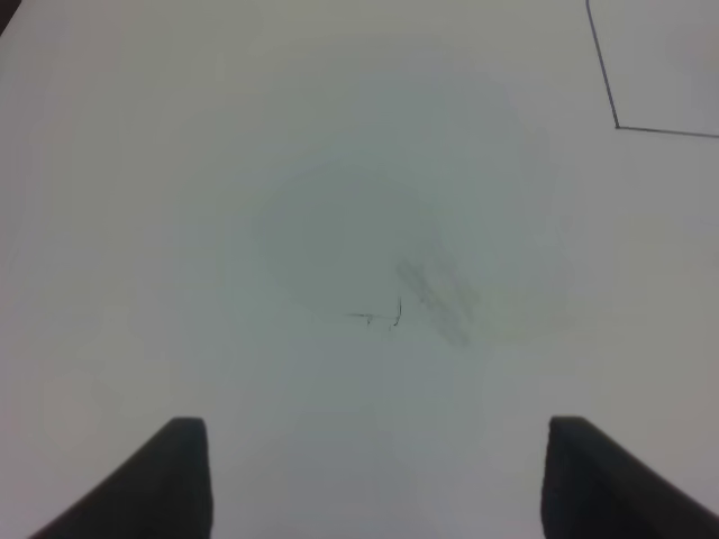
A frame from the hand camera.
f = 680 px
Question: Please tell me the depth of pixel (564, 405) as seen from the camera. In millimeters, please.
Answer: Around 377 millimeters.

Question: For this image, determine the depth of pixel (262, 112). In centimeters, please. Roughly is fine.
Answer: Pixel (262, 112) sits about 49 centimeters away.

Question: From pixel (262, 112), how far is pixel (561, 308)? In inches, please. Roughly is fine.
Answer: It comes to 10 inches.

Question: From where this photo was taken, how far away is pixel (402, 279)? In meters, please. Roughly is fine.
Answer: 0.42 meters or so.

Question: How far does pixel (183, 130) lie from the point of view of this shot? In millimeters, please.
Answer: 472 millimeters from the camera.

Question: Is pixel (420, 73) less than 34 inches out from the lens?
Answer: Yes.

